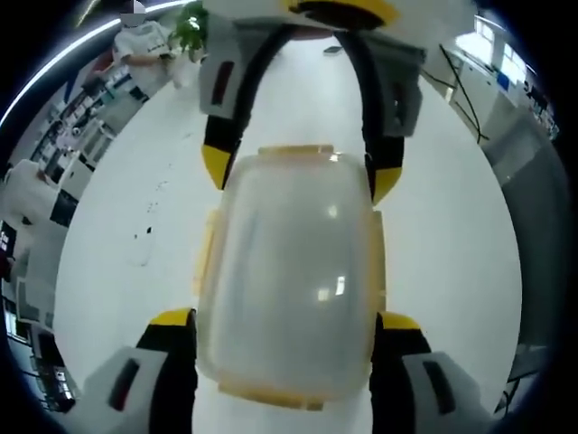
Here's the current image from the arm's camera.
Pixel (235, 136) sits 0.102 m from the camera.
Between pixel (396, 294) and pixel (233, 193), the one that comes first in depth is pixel (396, 294).
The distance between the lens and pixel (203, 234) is 0.210 m.
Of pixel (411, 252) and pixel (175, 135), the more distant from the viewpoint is pixel (175, 135).
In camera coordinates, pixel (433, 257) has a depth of 0.153 m.
